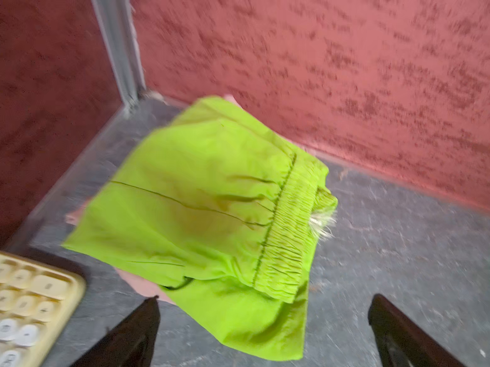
The straight-line distance between the gripper tips and the yellow calculator is twenty-seven centimetres.
The arm's lateral step to align the jaws with the green cloth at (198, 216) is seven centimetres to the left.
Measured along the approach axis, the fingertips are short of the green cloth at (198, 216) by fifteen centimetres.
